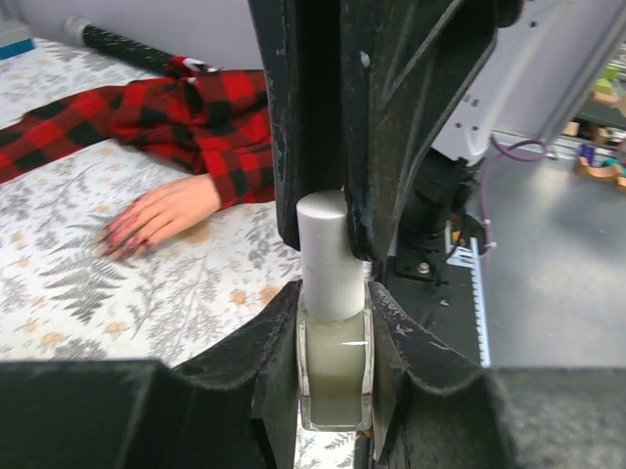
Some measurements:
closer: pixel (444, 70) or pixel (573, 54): pixel (444, 70)
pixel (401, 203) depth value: 4.0 inches
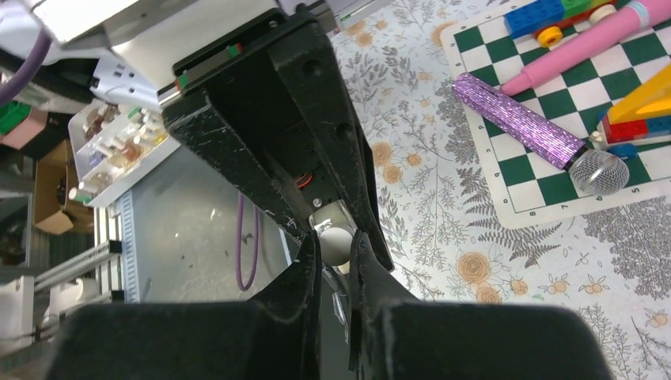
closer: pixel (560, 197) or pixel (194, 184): pixel (560, 197)
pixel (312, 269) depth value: 3.9 inches
